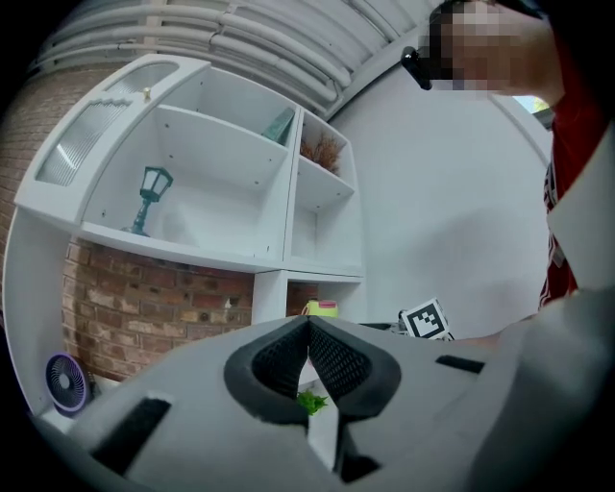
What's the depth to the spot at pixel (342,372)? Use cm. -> Maybe 6.2 cm.
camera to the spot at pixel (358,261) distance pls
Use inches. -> 18.3 in or so.
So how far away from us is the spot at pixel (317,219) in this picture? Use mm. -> Roughly 699 mm.
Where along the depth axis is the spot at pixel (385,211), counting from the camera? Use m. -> Looks like 0.634 m.
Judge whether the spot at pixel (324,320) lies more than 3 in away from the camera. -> Yes.
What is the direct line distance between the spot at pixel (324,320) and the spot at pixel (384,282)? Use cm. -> Looks like 58.3 cm.
